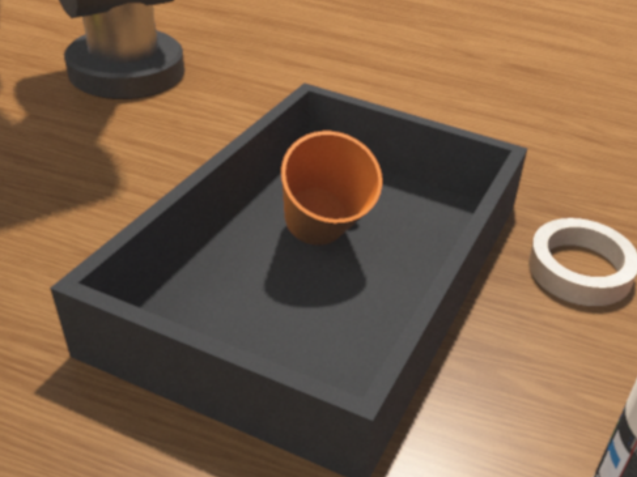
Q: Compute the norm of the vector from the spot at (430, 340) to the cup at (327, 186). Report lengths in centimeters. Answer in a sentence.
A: The direct distance between the spot at (430, 340) and the cup at (327, 186) works out to 22.1 centimetres.
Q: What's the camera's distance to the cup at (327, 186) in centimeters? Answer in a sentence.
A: The z-distance from the camera to the cup at (327, 186) is 72.6 centimetres.
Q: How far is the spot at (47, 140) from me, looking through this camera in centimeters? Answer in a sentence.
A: Relative to the camera, the spot at (47, 140) sits at a depth of 85.1 centimetres.
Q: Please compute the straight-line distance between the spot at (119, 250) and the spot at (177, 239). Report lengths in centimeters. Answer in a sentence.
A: The real-world distance between the spot at (119, 250) and the spot at (177, 239) is approximately 7.7 centimetres.
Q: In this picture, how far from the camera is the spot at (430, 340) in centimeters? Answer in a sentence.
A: The camera sees the spot at (430, 340) at a depth of 56.8 centimetres.
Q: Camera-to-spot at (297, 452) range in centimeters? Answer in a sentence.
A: The camera is separated from the spot at (297, 452) by 53.1 centimetres.
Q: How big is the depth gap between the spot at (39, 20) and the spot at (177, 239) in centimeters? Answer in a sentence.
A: Subtracting the depth of the spot at (177, 239) from that of the spot at (39, 20) gives 43.0 centimetres.
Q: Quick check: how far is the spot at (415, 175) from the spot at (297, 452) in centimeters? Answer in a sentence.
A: The straight-line distance between the spot at (415, 175) and the spot at (297, 452) is 37.1 centimetres.
